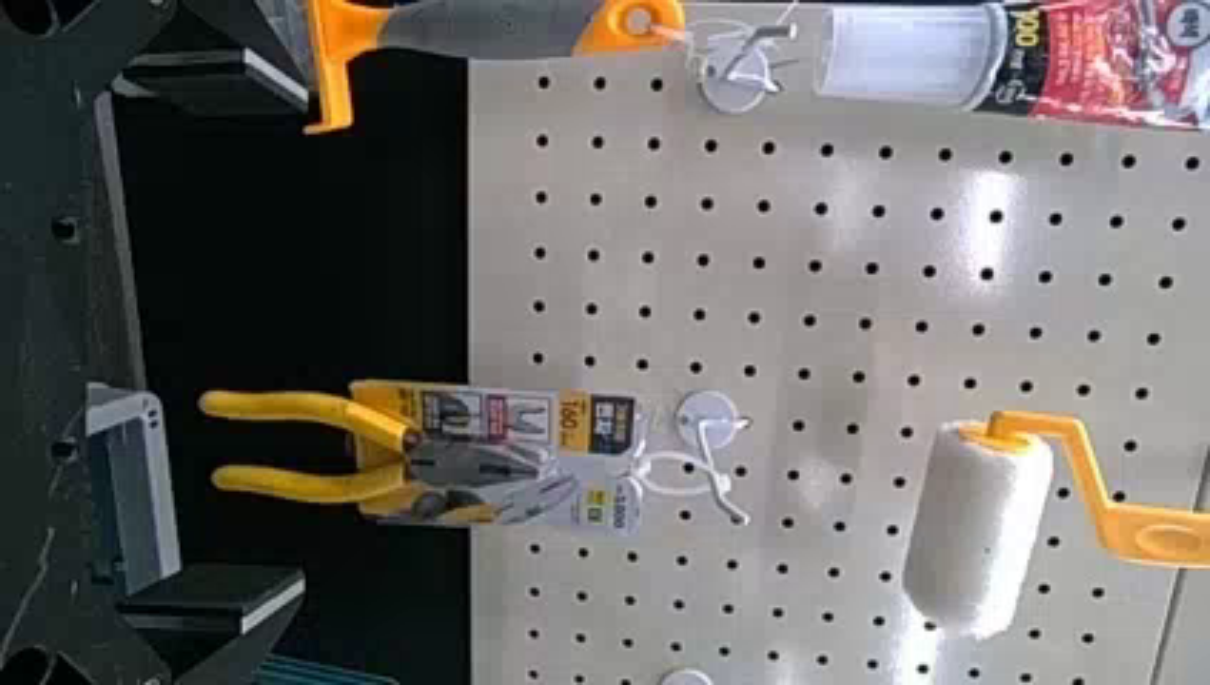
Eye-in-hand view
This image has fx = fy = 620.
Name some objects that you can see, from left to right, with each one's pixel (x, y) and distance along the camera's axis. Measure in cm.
1. yellow handled pliers: [398, 435], 28.0 cm
2. white pegboard hook: [712, 420], 33.9 cm
3. white pegboard hook: [737, 69], 30.2 cm
4. white paint roller: [977, 523], 23.7 cm

